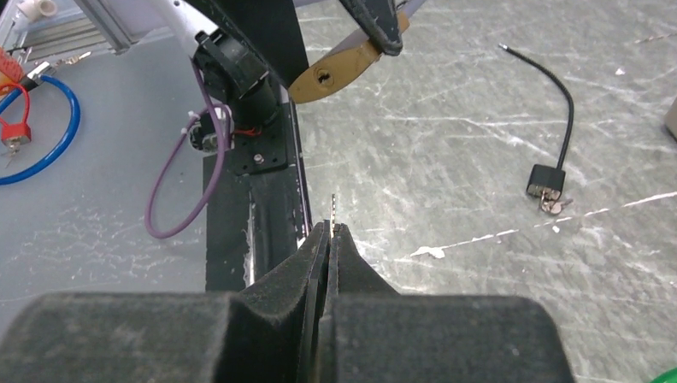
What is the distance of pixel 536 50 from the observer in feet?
1.70

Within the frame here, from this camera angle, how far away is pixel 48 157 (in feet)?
1.81

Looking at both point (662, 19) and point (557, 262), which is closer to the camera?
point (557, 262)

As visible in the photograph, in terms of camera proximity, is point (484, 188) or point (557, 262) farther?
point (484, 188)

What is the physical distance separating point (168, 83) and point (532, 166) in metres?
0.56

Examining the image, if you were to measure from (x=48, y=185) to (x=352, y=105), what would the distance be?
0.45 metres

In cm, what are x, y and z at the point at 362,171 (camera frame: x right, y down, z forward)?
(3.1, -2.5, 46.2)

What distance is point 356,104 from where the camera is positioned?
0.52 metres

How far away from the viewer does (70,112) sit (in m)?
0.61

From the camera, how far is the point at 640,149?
41.4 cm

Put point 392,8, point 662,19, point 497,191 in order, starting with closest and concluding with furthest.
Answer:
point 392,8, point 497,191, point 662,19

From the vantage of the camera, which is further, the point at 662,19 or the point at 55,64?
the point at 55,64

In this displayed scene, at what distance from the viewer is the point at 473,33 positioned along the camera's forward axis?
0.56 metres

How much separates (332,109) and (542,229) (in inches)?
12.09

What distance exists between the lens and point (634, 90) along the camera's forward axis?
456 millimetres

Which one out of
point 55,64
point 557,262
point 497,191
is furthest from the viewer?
point 55,64

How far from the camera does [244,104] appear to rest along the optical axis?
471 millimetres

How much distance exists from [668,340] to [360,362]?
424 mm

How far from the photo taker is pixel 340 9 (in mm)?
643

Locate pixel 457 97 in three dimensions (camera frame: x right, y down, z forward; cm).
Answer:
(16.2, -12.7, 49.6)

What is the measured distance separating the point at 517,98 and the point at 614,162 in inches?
5.37

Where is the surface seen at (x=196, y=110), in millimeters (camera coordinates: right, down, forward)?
(-215, -122, 562)

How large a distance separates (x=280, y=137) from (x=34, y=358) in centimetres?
47.9
